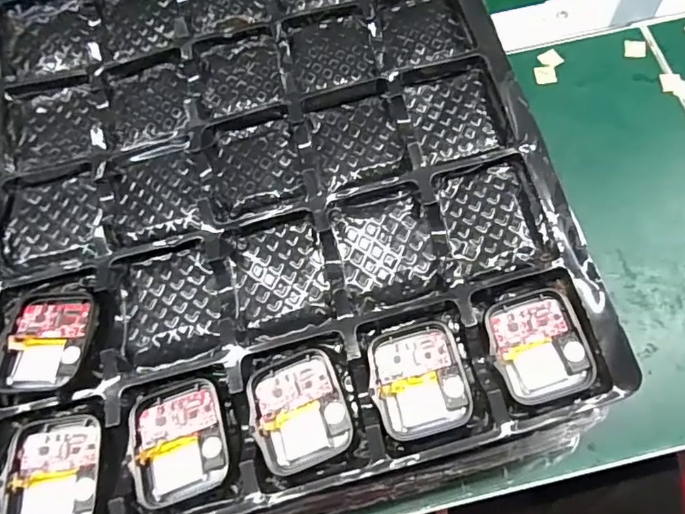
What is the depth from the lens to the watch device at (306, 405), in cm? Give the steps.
Opposite edges: (278, 366), (320, 464)
Physical span across the line of sight ≈ 4.4 cm
Span in the image = √((320 − 278)² + (464 − 366)²) = 107 px
Focal length ≈ 510 px
Depth = focal length × physical span ÷ span in the image = 510 × 4.4 ÷ 107 = 21.0 cm
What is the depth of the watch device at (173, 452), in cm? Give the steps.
Opposite edges: (181, 386), (180, 502)
Physical span across the line of sight ≈ 4.7 cm
Span in the image = √((181 − 180)² + (502 − 386)²) = 116 px
Depth = focal length × physical span ÷ span in the image = 510 × 4.7 ÷ 116 = 20.7 cm
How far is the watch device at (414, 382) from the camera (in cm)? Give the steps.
Opposite edges: (404, 333), (433, 435)
Physical span across the line of sight ≈ 4.3 cm
Span in the image = √((433 − 404)² + (435 − 333)²) = 106 px
Depth = focal length × physical span ÷ span in the image = 510 × 4.3 ÷ 106 = 20.7 cm
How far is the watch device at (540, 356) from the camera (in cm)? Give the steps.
Opposite edges: (523, 299), (555, 400)
Physical span across the line of sight ≈ 4.4 cm
Span in the image = √((555 − 523)² + (400 − 299)²) = 106 px
Depth = focal length × physical span ÷ span in the image = 510 × 4.4 ÷ 106 = 21.2 cm
